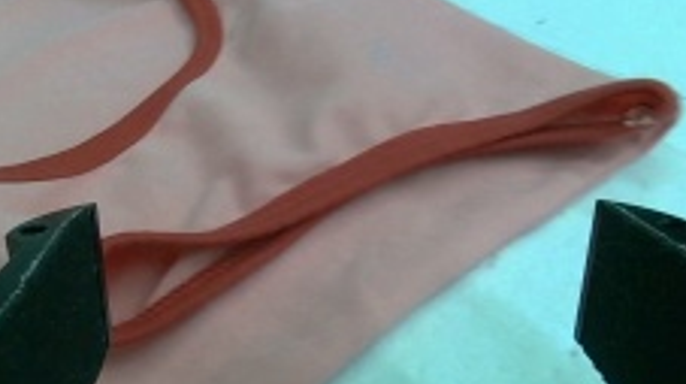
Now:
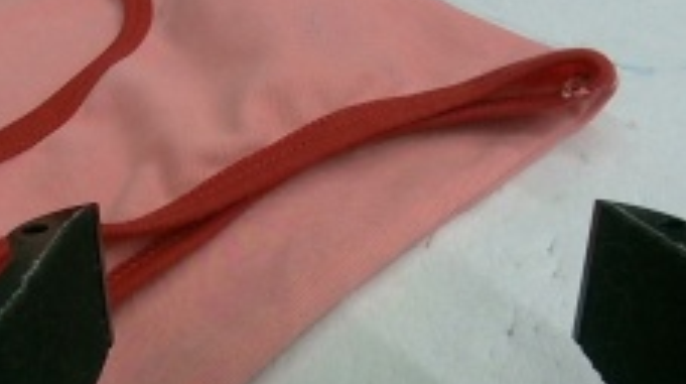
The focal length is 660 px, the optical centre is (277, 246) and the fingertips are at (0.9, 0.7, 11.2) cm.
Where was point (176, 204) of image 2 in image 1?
[250, 217]
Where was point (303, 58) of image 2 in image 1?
[371, 83]
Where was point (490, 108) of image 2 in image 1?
[553, 134]
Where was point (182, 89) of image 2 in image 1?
[255, 109]
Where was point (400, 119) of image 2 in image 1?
[466, 143]
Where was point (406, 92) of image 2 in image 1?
[471, 117]
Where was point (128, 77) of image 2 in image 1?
[202, 96]
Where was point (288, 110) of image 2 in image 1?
[357, 131]
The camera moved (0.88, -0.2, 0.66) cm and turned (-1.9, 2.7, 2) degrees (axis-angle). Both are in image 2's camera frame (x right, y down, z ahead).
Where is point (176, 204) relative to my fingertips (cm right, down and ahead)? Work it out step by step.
Match in image 1: (250, 217)
Lens distortion: small
With the camera's turn undone = (250, 217) rotated by (1.9, -2.7, -2) degrees = (217, 196)
Disparity in x = 217 − 176 = 41 px
Pixels from centre = 217 − 277 = -60 px
Depth = (focal length × move right − pixels from centre × move ahead) ÷ disparity = (660 × 0.88 − (-60) × 0.66) ÷ 41 = (580.8 − (-39.6)) ÷ 41 = 620.4 ÷ 41 = 15.1 cm
Right of the camera = (x − centre x) × depth ÷ focal length = (176 − 277) × 15.1 ÷ 660 = -2.3 cm
Down from the camera = (y − centre y) × depth ÷ focal length = (204 − 246) × 15.1 ÷ 660 = -1.0 cm
From the fingertips = (right, down, depth) − fingertips = (-2.3, -1.0, 15.1) − (0.9, 0.7, 11.2) = (-3.2, -1.7, 3.9) cm
Between the fingers? no
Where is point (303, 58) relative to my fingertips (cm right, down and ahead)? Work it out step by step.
Match in image 1: (371, 83)
Lens distortion: small
With the camera's turn undone = (371, 83) rotated by (1.9, -2.7, -2) degrees = (334, 58)
Disparity in x = 334 − 303 = 31 px
Pixels from centre = 334 − 277 = 57 px
Depth = (focal length × move right − pixels from centre × move ahead) ÷ disparity = (660 × 0.88 − 57 × 0.66) ÷ 31 = (580.8 − 37.62) ÷ 31 = 543.18 ÷ 31 = 17.5 cm
Right of the camera = (x − centre x) × depth ÷ focal length = (303 − 277) × 17.5 ÷ 660 = 0.7 cm
Down from the camera = (y − centre y) × depth ÷ focal length = (58 − 246) × 17.5 ÷ 660 = -5.0 cm
From the fingertips = (right, down, depth) − fingertips = (0.7, -5.0, 17.5) − (0.9, 0.7, 11.2) = (-0.2, -5.7, 6.3) cm
Between the fingers? no
